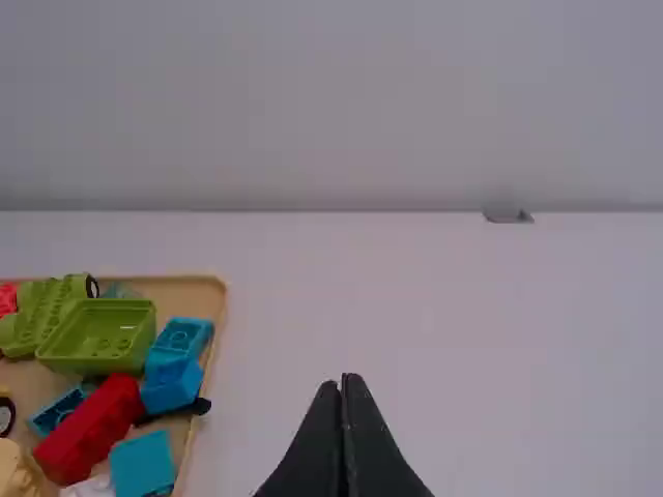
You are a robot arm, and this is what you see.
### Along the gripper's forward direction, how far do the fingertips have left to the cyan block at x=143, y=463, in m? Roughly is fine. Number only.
0.09

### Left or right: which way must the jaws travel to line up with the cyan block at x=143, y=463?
left

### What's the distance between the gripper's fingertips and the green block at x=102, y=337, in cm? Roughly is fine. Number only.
30

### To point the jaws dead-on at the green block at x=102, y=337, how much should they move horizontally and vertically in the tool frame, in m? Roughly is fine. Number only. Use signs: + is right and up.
[-0.19, -0.13]

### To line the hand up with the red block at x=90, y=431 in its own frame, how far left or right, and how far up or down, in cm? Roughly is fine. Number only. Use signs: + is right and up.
[-16, -14]

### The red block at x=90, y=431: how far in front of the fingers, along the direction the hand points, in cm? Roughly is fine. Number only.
11

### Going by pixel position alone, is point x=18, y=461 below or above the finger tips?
below

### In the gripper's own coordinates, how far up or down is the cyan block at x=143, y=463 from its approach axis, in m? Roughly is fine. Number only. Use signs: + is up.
-0.15

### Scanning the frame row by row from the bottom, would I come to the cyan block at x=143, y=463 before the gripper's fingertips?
yes

